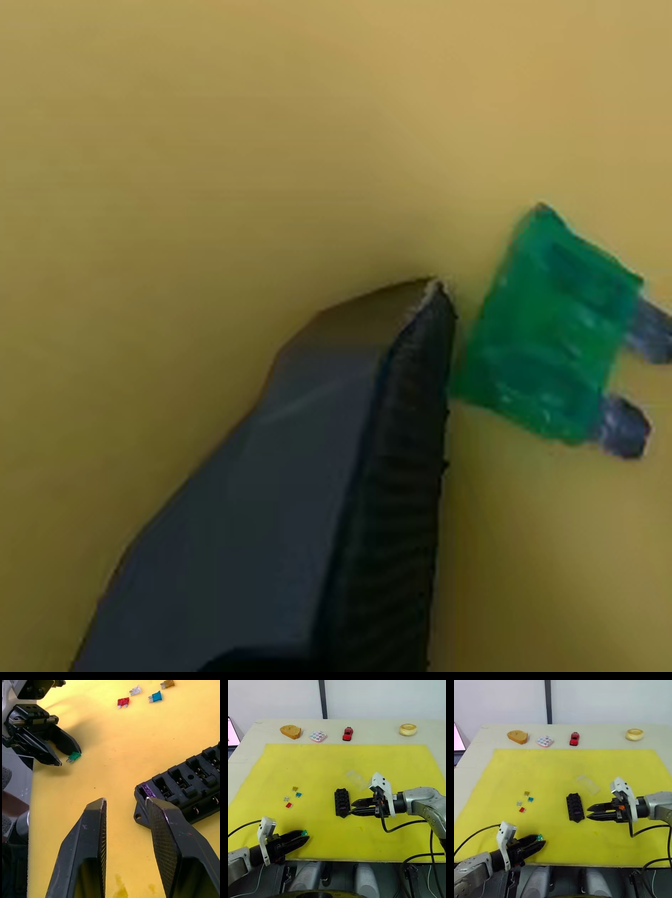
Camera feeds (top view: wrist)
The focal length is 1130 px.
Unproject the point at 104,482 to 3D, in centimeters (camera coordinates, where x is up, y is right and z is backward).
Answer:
(-1.0, -1.6, -8.5)

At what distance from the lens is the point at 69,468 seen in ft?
0.277

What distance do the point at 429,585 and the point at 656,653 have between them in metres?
0.025

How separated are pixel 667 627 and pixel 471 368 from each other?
29mm

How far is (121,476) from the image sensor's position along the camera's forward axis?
0.086m

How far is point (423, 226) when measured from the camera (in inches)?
4.08

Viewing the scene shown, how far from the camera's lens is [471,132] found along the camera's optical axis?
0.110 meters

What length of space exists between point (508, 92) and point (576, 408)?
3.6 centimetres

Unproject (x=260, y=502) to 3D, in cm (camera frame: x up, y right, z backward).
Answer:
(-0.9, -0.4, -6.6)

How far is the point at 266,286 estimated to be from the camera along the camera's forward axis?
0.095 metres

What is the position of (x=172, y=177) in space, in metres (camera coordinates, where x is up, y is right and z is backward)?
(0.013, -0.013, -0.095)

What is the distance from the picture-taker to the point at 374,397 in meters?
0.071

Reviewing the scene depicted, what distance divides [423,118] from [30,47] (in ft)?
0.117

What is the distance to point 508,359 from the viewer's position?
0.317ft

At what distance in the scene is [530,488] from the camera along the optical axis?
98 millimetres

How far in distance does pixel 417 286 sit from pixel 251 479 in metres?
0.030

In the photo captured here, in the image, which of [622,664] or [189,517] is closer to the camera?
[189,517]

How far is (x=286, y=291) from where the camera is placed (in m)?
0.095
